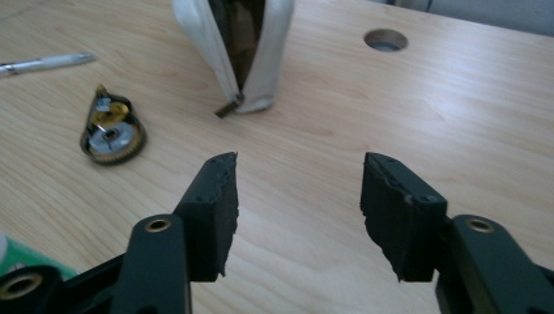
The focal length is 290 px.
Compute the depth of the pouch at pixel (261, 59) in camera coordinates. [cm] 22.0 centimetres
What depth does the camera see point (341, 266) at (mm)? 176 millimetres
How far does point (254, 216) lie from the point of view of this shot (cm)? 19.9 centimetres
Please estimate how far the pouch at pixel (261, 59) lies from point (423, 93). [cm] 15.8 centimetres
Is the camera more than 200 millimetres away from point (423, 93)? yes
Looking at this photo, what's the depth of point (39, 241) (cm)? 19.4 centimetres
